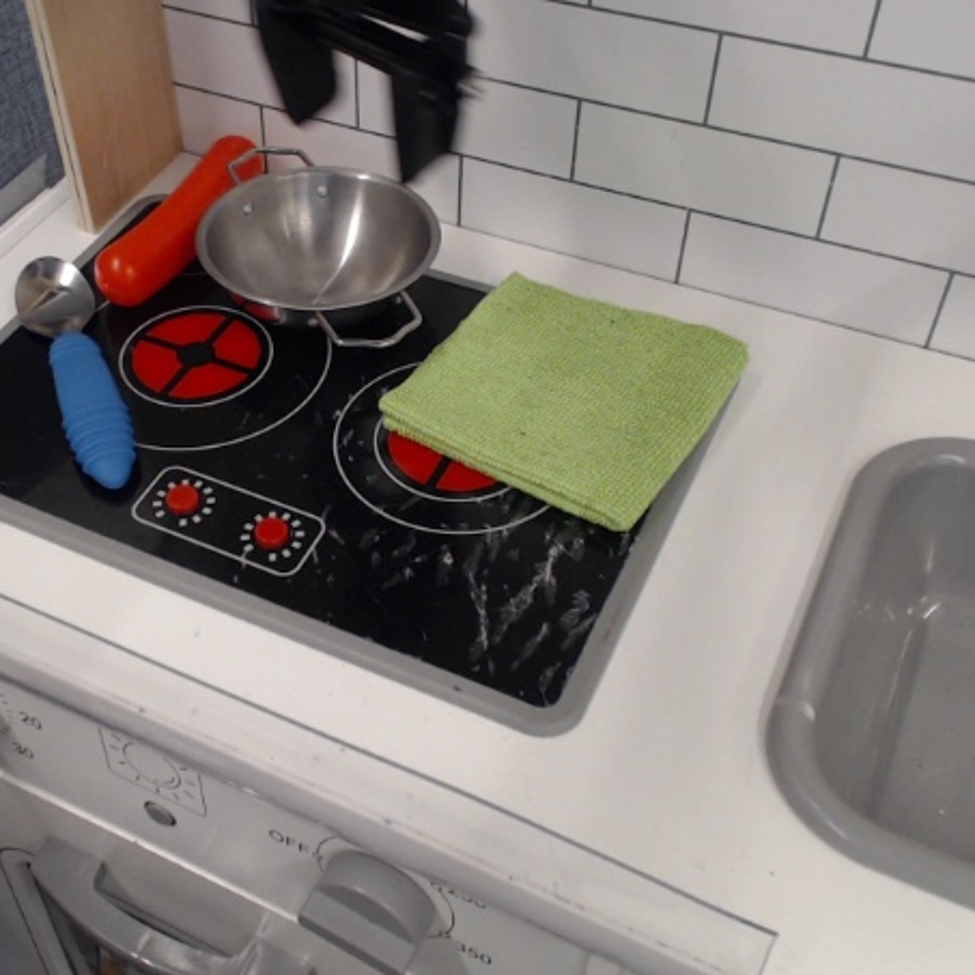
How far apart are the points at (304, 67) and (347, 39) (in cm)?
3.7
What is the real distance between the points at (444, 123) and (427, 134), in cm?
0.9
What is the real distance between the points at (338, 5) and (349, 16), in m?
0.024
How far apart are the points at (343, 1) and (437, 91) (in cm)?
4.2
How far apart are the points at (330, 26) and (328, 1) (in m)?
0.024
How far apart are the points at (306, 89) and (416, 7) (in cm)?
8.0
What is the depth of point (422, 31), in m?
0.415
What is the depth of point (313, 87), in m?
0.493
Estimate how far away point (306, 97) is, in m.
0.494
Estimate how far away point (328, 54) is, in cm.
49.0
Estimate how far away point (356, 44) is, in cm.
44.9
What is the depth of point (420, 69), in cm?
42.5
